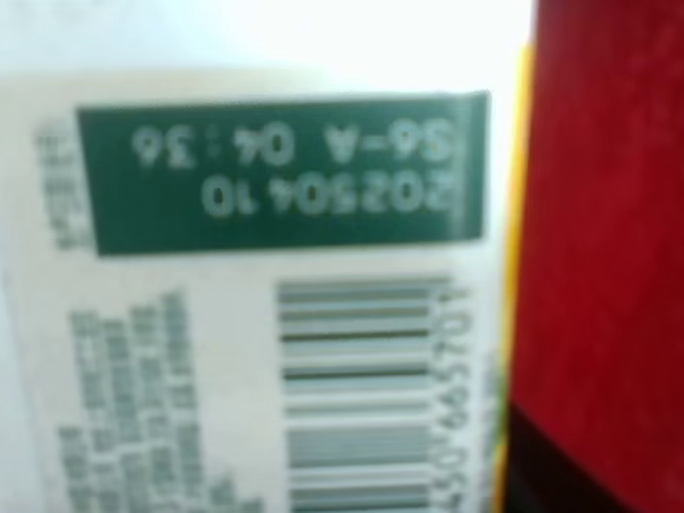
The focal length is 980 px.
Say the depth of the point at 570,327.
Around 166 mm
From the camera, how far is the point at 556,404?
Around 174 mm
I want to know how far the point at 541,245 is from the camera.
Around 158 mm
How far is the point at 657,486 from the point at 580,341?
Around 37 mm
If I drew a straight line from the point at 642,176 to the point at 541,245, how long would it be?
Around 19 mm
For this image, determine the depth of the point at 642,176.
Around 152 mm
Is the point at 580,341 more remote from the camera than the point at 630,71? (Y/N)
Y
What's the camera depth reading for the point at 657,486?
Around 184 mm
